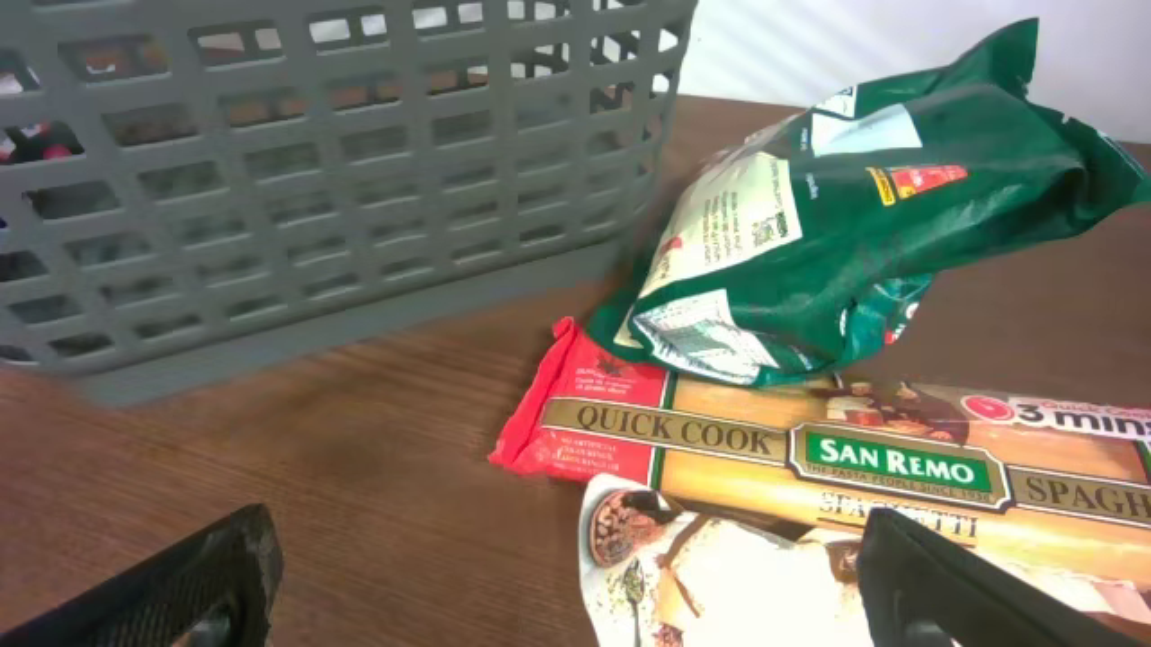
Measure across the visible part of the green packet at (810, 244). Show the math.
Physical size ≈ 21.8 cm
Edge pixels: (617, 353), (1052, 110)
Size in the image = √((1052 - 617)² + (353 - 110)²) = 498 px
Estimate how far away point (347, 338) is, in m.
0.32
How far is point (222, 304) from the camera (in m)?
0.28
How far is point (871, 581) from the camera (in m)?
0.09
